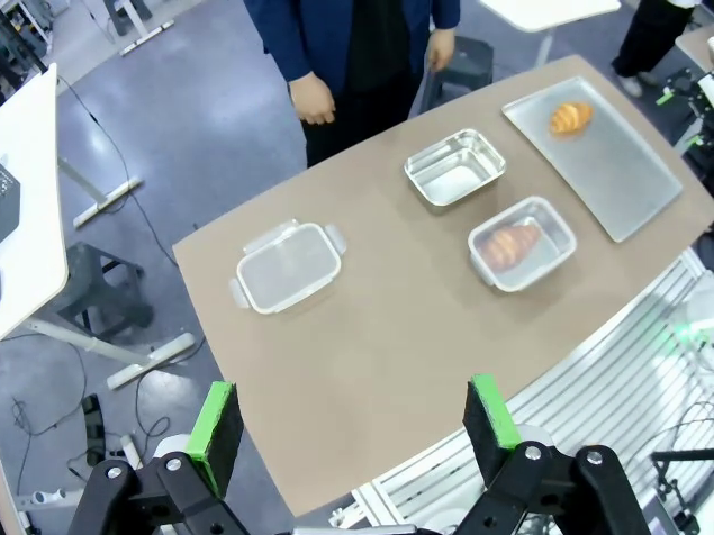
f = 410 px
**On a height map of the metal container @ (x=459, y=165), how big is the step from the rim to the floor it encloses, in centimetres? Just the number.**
5.4

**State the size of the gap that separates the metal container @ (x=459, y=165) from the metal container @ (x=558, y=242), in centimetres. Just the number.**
6.4

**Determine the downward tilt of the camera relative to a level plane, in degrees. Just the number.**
68

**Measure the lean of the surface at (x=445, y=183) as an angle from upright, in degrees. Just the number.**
87

